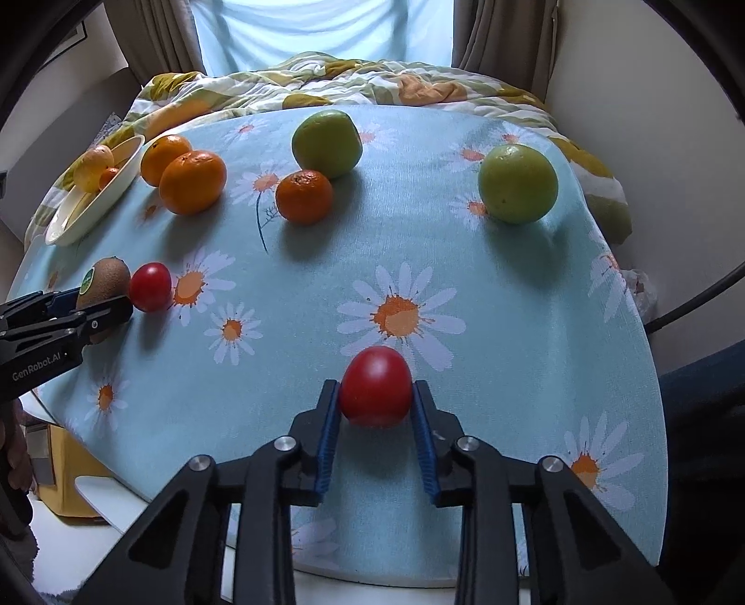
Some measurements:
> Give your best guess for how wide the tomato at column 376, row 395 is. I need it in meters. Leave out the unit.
0.028
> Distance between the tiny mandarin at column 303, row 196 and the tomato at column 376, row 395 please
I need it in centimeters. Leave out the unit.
11.9
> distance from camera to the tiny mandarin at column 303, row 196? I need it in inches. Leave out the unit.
6.0
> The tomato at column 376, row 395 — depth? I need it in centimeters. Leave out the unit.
10.4
